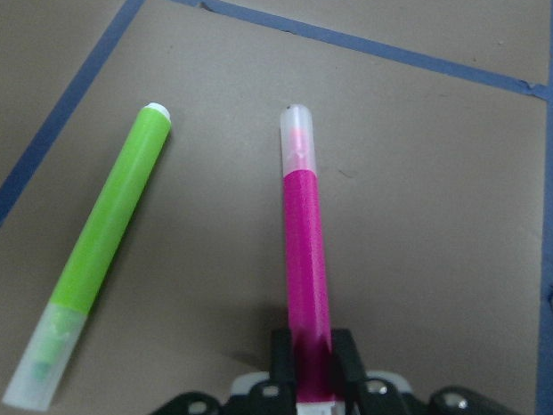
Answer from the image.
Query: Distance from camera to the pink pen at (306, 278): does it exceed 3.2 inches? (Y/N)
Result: Y.
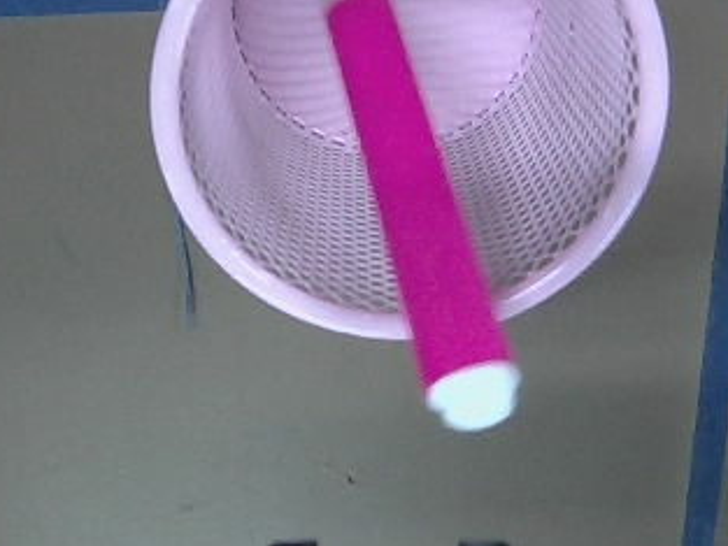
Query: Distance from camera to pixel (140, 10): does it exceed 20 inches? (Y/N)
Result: N.
